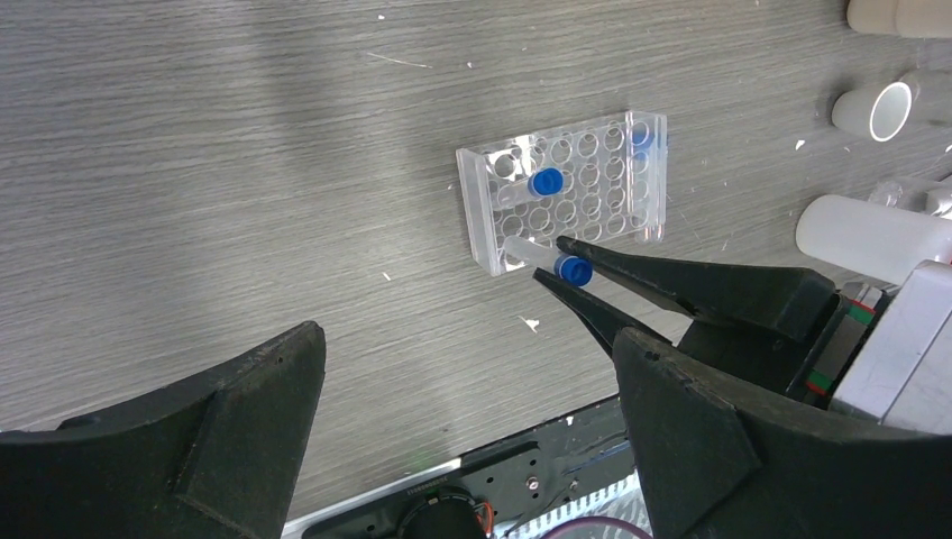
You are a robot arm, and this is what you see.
If a flashlight at the small blue-capped vial @ x=510, y=197 were aimed straight at the small white cup @ x=870, y=109, which way across the photo would its beam point, left or right?
right
Project the centers of the small white cup @ x=870, y=109 and the small blue-capped vial @ x=510, y=197 onto the image's horizontal axis. Which end of the resulting interval, left or right, comes from the small blue-capped vial @ x=510, y=197?
left
